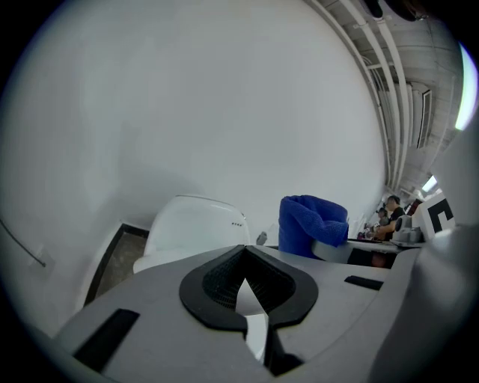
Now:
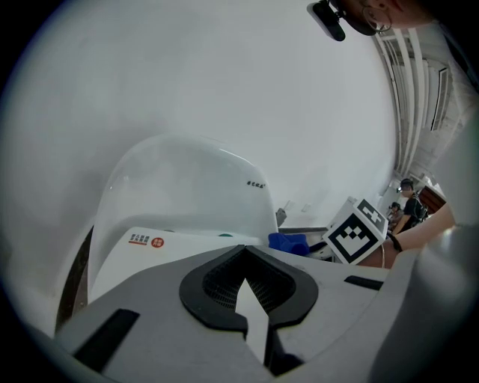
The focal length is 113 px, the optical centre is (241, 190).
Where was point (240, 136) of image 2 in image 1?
[232, 180]
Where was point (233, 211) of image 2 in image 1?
[223, 239]
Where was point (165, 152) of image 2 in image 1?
[187, 211]
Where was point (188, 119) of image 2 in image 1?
[194, 169]
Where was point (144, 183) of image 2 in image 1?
[175, 227]
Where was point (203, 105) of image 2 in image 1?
[205, 160]
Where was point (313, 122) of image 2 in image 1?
[291, 164]
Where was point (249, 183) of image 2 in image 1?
[231, 224]
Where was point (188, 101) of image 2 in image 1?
[194, 156]
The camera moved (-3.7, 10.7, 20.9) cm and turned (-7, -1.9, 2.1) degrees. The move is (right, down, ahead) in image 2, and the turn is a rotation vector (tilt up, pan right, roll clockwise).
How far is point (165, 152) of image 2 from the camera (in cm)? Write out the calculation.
Match in image 1: (187, 211)
Lens distortion: too large to triangulate
Depth ≈ 18.2 cm
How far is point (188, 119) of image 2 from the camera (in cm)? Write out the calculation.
Match in image 1: (194, 169)
Lens distortion: too large to triangulate
Depth ≈ 39.3 cm
